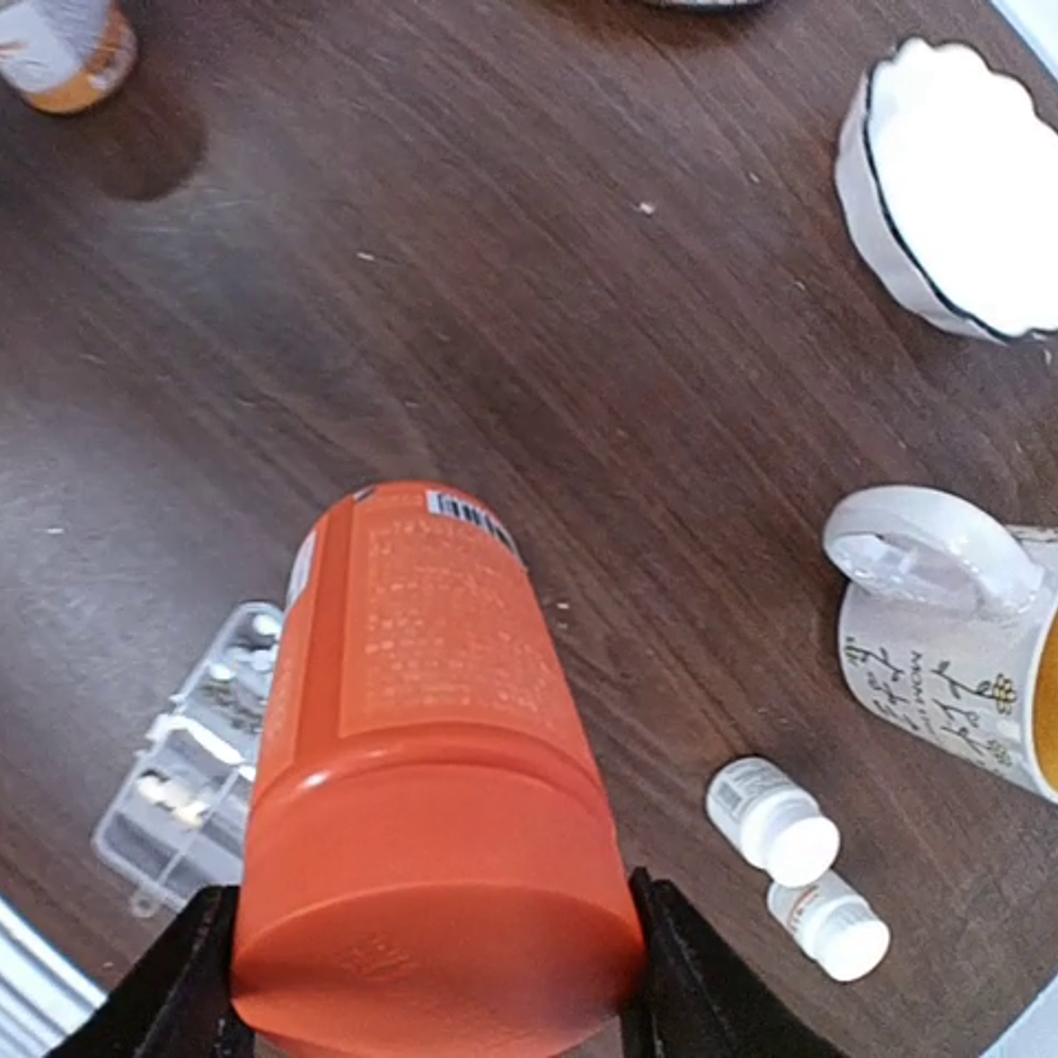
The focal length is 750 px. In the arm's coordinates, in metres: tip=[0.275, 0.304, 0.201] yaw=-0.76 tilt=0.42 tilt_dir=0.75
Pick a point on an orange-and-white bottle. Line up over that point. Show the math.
Orange-and-white bottle: pixel (65, 54)
Where the gripper would land: (437, 923)
Error right in the image ≈ -0.130 m
Error up in the image ≈ 0.235 m
Image right, in the arm's axes = (cos(yaw), sin(yaw)) = (cos(-0.76), sin(-0.76)) = (0.725, -0.689)
Image up, in the arm's axes = (-sin(yaw), cos(yaw)) = (0.689, 0.725)
Move = error right · image right + error up · image up = -0.130 · (0.725, -0.689) + 0.235 · (0.689, 0.725) = (0.068, 0.260) m
Goal = tip + move = (0.275, 0.304) + (0.068, 0.260) = (0.343, 0.564) m
Length of the move = √(0.068² + 0.260²) = 0.269 m
Lined up already (within 0.02 m)? 0.269 ≥ 0.02, so no
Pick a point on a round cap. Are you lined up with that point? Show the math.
Round cap: pixel (799, 836)
Where the gripper would land: (437, 923)
Error right in the image ≈ 0.129 m
Error up in the image ≈ -0.056 m, ignoring height (the point only appears above the landing spot because of the viewpoint)
Image right, in the arm's axes = (cos(yaw), sin(yaw)) = (cos(-0.76), sin(-0.76)) = (0.725, -0.689)
Image up, in the arm's axes = (-sin(yaw), cos(yaw)) = (0.689, 0.725)
Move = error right · image right + error up · image up = 0.129 · (0.725, -0.689) + (-0.056) · (0.689, 0.725) = (0.055, -0.129) m
Goal = tip + move = (0.275, 0.304) + (0.055, -0.129) = (0.330, 0.175) m
Length of the move = √(0.055² + (-0.129)²) = 0.140 m
Lined up (within 0.02 m)? 0.140 ≥ 0.02, so no
